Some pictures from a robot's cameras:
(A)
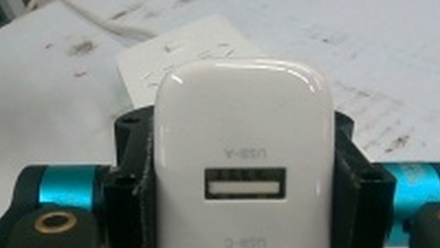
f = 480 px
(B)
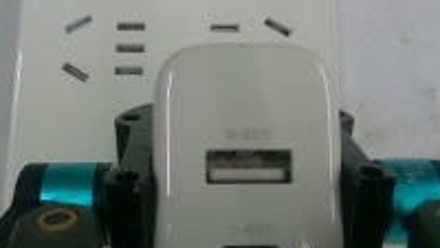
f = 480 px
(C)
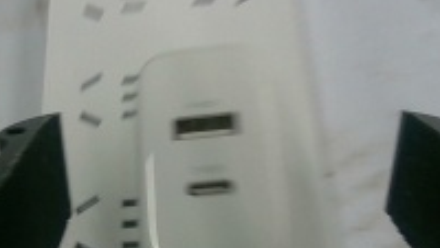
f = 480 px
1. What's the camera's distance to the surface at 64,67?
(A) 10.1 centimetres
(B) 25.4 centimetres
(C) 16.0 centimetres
(C) 16.0 centimetres
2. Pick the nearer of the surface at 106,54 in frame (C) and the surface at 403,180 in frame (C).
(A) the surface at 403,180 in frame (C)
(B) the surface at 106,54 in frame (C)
(A) the surface at 403,180 in frame (C)
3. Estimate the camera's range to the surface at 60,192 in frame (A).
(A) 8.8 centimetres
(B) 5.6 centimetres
(A) 8.8 centimetres
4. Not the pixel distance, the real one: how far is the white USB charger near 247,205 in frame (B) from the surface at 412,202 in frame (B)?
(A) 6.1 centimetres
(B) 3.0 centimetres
(B) 3.0 centimetres
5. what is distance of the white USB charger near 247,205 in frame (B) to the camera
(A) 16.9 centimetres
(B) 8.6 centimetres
(B) 8.6 centimetres
